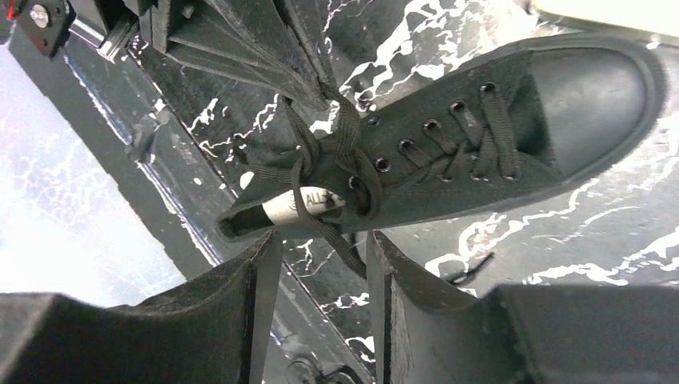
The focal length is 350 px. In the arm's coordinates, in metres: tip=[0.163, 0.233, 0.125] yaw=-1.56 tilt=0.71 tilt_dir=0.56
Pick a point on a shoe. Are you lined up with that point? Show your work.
Shoe: at (520, 126)
Spot straight below the gripper: (357, 206)
Gap right in the picture ≈ 0.074 m
Gap up in the picture ≈ 0.044 m
Picture right, in the arm's axes = (cos(yaw), sin(yaw)) = (cos(-1.56), sin(-1.56)) = (0.011, -1.000)
Picture up, in the arm's axes = (-sin(yaw), cos(yaw)) = (1.000, 0.011)
Move = gap right · picture right + gap up · picture up = 0.074 · (0.011, -1.000) + 0.044 · (1.000, 0.011) = (0.045, -0.074) m
Target = tip + move = (0.163, 0.233) + (0.045, -0.074) = (0.208, 0.159) m
Distance to move = √(0.045² + (-0.074)²) = 0.087 m
Lined up (within 0.02 m)? 0.087 ≥ 0.02, so no
